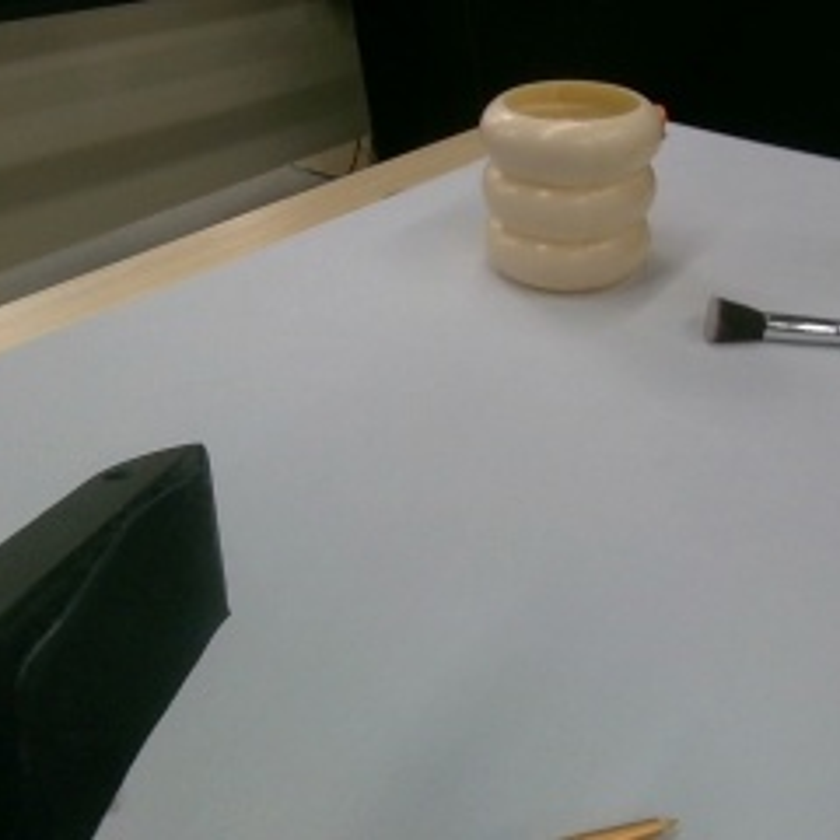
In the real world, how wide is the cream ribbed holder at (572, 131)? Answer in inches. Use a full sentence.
The cream ribbed holder at (572, 131) is roughly 3.8 inches across.
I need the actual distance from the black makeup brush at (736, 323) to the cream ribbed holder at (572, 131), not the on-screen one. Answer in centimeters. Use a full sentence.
The estimated distance from the cream ribbed holder at (572, 131) to the black makeup brush at (736, 323) is 13.3 centimeters.
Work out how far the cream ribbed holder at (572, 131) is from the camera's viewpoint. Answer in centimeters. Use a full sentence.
Looking through the camera, the cream ribbed holder at (572, 131) is about 39.4 centimeters away.
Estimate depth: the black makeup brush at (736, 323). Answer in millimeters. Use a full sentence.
The z-distance from the camera to the black makeup brush at (736, 323) is 404 millimeters.
